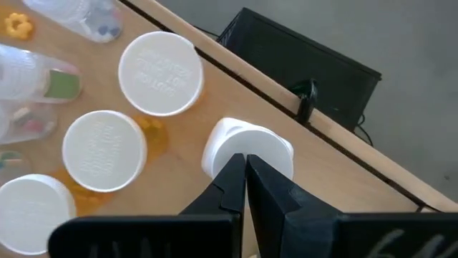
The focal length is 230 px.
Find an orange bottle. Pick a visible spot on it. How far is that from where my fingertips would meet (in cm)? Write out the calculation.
Where the fingertips would meet: at (251, 169), depth ≈ 10.9 cm
Orange bottle: at (158, 72), depth ≈ 12.4 cm
Forward = object depth − fingertip depth = 12.4 − 10.9 = 1.5 cm
Right of the fingertips ≈ -4.8 cm
Down from the fingertips ≈ -4.9 cm
Straight-line distance = √(forward² + right² + down²) = √(1.5² + (-4.8)² + (-4.9)²) = 7.0 cm
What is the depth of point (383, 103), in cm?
114.4
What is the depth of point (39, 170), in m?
0.193
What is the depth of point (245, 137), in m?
0.116
